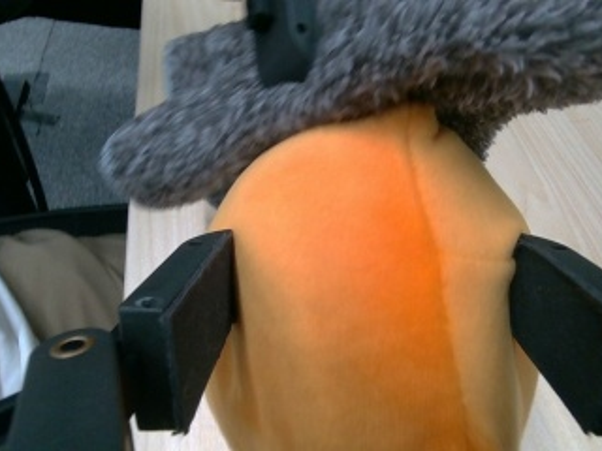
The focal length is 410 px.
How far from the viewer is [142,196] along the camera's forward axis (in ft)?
0.422

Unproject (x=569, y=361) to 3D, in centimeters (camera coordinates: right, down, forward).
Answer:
(4.9, 2.5, 7.1)

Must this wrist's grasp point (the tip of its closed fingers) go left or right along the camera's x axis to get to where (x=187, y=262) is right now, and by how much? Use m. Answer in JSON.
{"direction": "left", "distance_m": 0.038}

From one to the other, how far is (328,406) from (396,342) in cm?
1.8

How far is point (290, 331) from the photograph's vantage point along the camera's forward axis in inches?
3.28

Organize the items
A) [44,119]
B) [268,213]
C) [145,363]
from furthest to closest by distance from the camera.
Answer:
[44,119]
[268,213]
[145,363]

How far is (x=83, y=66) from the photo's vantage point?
1352mm

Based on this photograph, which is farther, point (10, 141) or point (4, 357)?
point (10, 141)

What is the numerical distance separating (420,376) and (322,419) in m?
0.021

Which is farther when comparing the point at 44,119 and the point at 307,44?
the point at 44,119

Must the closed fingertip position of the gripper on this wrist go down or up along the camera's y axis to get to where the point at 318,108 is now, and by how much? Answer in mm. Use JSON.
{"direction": "up", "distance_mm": 33}

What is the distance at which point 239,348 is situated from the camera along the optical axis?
92mm

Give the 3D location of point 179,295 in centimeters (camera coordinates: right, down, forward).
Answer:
(-2.0, 1.2, 6.9)

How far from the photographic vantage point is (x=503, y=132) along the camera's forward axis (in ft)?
0.957

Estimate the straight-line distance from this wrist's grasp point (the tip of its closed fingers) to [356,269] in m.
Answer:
0.030

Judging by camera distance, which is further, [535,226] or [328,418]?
[535,226]

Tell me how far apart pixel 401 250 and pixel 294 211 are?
0.078ft

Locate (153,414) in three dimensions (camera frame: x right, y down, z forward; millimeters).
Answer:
(-24, 31, 68)

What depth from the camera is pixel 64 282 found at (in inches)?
11.47

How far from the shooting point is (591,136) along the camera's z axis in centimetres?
29.2

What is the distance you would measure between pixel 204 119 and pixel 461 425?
101mm

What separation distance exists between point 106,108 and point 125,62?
0.709 ft

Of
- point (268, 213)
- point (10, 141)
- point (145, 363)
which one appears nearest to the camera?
point (145, 363)

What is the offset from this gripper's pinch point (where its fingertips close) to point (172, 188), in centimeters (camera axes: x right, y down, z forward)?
(-5.5, -1.8, 1.5)

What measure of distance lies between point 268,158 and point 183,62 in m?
0.060

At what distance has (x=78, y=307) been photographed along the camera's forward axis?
287mm

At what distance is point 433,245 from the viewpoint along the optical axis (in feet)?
0.273
